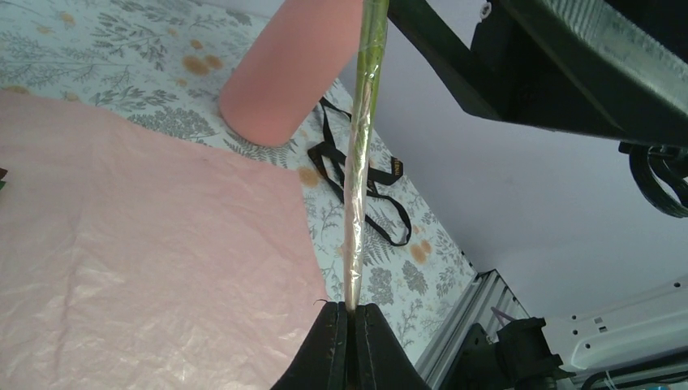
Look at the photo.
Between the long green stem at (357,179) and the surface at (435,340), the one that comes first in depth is the long green stem at (357,179).
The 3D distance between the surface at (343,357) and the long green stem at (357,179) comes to 4.3 cm.
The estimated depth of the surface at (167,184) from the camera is 39.4 cm.
